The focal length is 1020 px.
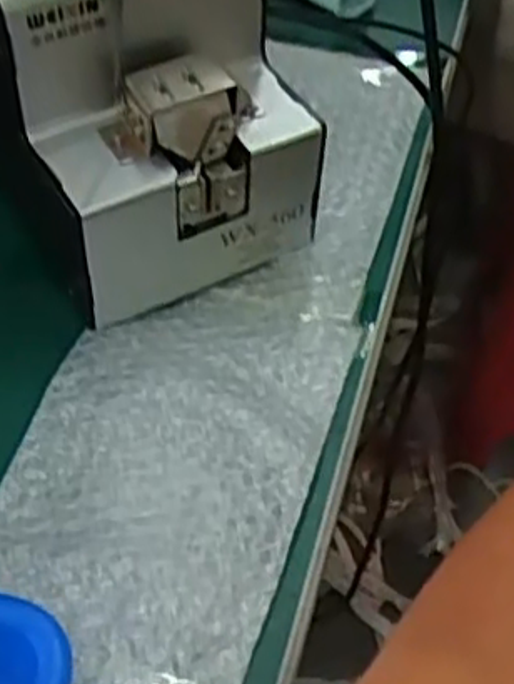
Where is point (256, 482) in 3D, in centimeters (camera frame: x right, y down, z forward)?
(0.0, 5.9, 42.5)

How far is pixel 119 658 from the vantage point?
1.243ft

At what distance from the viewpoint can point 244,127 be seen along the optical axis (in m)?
0.457

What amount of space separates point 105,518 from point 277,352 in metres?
0.118

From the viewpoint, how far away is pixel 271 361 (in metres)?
0.477

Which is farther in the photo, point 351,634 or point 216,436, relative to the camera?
point 351,634

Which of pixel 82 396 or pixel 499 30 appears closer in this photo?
pixel 82 396

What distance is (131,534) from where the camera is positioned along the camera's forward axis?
16.10 inches

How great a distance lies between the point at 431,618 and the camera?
32.5cm

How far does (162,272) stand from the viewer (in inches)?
18.88

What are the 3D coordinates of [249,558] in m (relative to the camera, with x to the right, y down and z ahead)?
(-0.003, 0.087, 0.404)

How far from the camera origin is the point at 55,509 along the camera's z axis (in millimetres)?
417

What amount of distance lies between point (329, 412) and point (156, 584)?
0.116m

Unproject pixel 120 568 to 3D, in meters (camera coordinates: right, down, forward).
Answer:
(-0.054, 0.090, 0.398)

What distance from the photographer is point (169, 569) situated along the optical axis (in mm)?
395

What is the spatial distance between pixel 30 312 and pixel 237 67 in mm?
172

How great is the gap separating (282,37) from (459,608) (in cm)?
40.3

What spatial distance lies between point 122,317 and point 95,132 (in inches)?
3.39

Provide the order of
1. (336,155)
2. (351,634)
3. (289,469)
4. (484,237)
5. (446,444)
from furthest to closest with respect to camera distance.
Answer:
(484,237) > (446,444) > (351,634) > (336,155) > (289,469)

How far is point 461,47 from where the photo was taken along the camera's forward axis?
681mm

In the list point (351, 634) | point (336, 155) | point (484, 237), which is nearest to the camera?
point (336, 155)

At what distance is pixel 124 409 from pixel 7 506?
66 mm

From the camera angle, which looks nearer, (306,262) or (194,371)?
(194,371)
